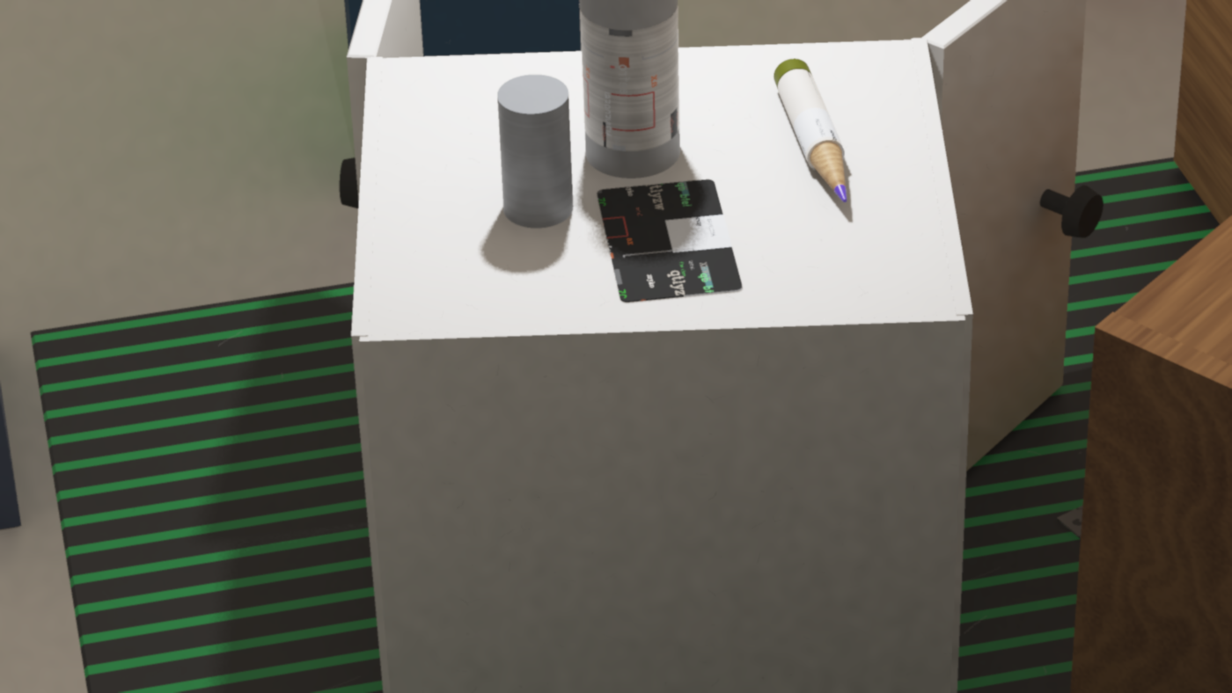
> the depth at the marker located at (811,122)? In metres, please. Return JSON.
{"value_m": 1.66}
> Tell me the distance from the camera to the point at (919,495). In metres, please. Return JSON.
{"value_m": 1.62}
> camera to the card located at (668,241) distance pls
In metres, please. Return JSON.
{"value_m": 1.61}
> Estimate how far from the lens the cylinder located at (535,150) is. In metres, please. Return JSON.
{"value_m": 1.60}
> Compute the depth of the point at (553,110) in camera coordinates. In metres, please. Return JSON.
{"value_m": 1.59}
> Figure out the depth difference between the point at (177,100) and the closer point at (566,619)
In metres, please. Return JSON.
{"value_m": 2.13}
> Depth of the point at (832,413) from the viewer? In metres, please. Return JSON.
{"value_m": 1.59}
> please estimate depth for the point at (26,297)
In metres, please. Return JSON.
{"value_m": 3.52}
